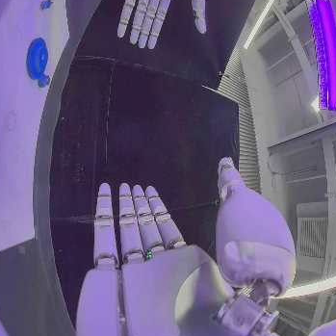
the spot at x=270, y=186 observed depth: 1.4 metres
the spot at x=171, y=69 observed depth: 0.9 metres
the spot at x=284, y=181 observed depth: 1.5 metres
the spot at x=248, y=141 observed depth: 1.3 metres
